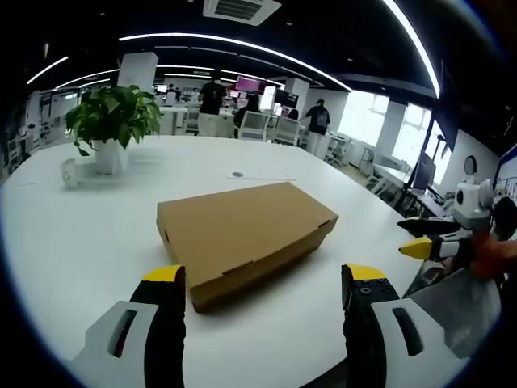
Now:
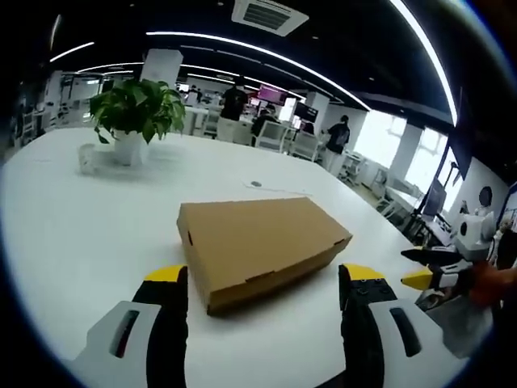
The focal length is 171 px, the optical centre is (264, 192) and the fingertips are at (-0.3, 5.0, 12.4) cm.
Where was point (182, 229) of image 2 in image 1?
[161, 228]
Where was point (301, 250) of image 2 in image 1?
[283, 237]
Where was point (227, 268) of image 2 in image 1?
[204, 262]
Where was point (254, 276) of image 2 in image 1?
[231, 268]
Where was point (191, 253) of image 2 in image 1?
[170, 250]
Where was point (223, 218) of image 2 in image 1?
[199, 212]
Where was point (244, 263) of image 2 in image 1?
[223, 255]
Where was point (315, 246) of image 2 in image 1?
[298, 231]
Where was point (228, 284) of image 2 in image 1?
[205, 279]
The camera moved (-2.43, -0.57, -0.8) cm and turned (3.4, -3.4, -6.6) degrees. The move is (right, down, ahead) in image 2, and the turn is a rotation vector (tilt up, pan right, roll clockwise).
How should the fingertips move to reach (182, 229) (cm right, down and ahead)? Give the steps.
Same point in image 1: (161, 228)
Lens distortion: too large to triangulate
Depth by eye ≈ 23.3 cm
Right of the camera ≈ -12.4 cm
Down from the camera ≈ 5.6 cm
From the fingertips = (right, down, depth) - fingertips = (-12.4, 5.6, 23.3) - (-0.3, 5.0, 12.4) = (-12.1, 0.6, 10.9) cm
Would the fingertips close on that exact spot? no
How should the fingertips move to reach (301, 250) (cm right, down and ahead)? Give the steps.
Same point in image 1: (283, 237)
Lens distortion: too large to triangulate
Depth by eye ≈ 24.0 cm
Right of the camera ≈ 5.5 cm
Down from the camera ≈ 8.7 cm
From the fingertips = (right, down, depth) - fingertips = (5.5, 8.7, 24.0) - (-0.3, 5.0, 12.4) = (5.8, 3.7, 11.6) cm
Would the fingertips close on that exact spot? no
